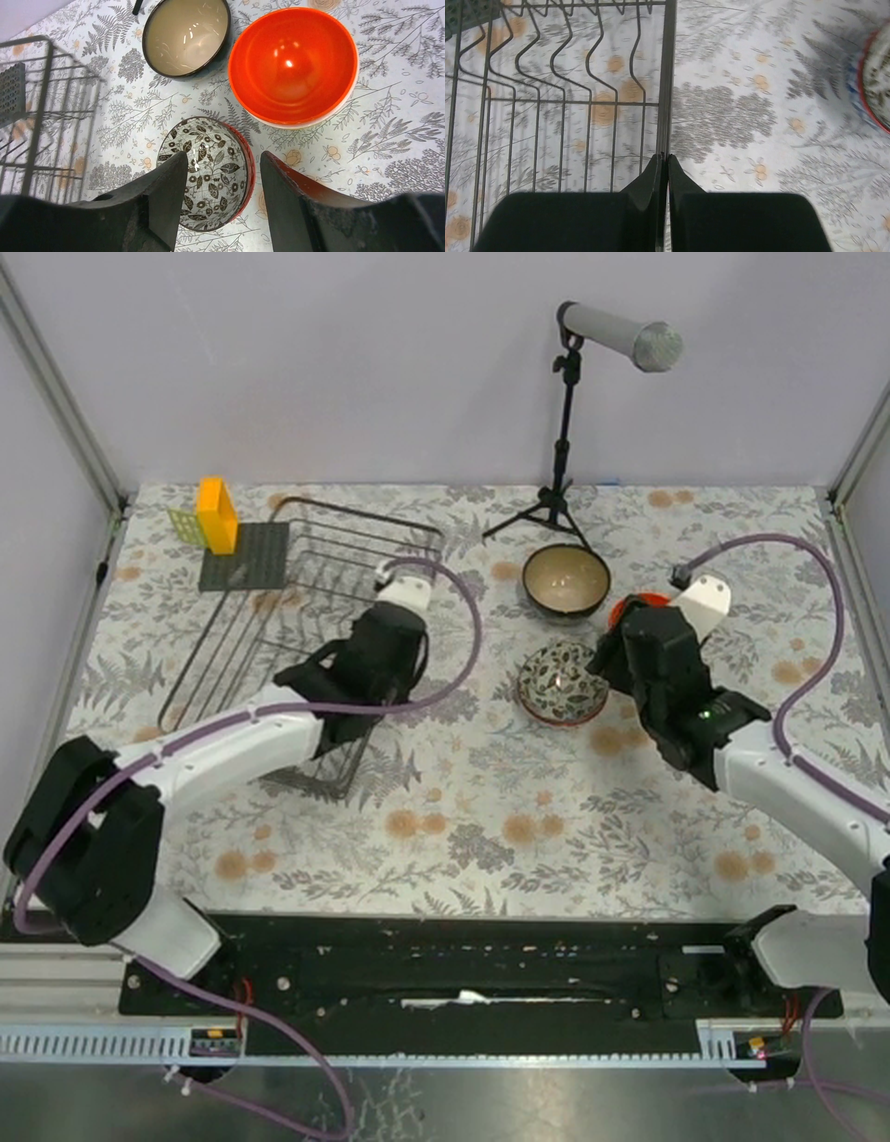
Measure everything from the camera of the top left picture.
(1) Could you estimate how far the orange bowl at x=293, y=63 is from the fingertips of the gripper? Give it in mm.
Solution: About 136 millimetres straight-line.
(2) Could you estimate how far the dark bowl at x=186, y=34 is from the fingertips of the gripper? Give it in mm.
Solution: About 233 millimetres straight-line.
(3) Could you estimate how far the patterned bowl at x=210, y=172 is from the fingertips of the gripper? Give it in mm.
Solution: About 140 millimetres straight-line.
